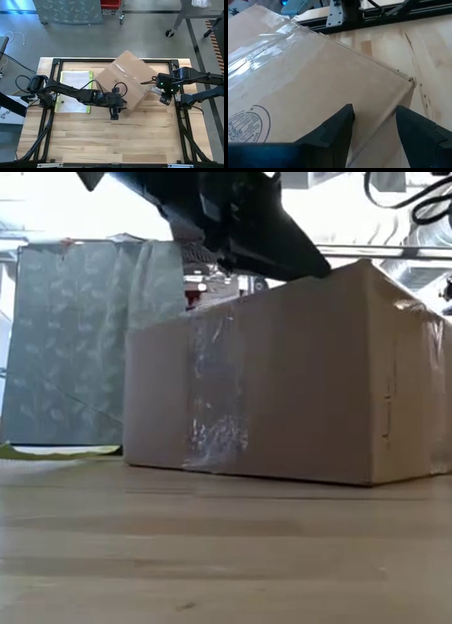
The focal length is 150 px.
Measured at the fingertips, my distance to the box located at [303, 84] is 3 inches.
